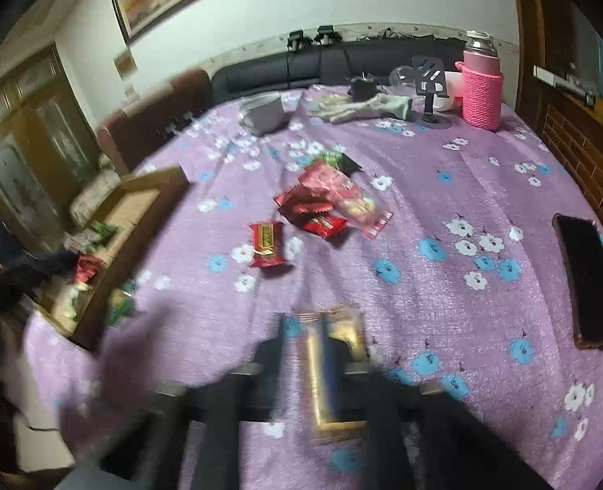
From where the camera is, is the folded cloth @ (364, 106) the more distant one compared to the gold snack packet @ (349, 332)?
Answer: Yes
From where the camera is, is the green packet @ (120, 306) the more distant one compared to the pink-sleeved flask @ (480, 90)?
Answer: No
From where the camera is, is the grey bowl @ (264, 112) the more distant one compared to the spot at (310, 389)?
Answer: Yes
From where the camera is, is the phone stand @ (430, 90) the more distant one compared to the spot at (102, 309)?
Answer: Yes
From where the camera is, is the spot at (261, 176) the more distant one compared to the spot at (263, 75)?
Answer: No
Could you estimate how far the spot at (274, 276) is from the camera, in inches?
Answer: 8.4 inches
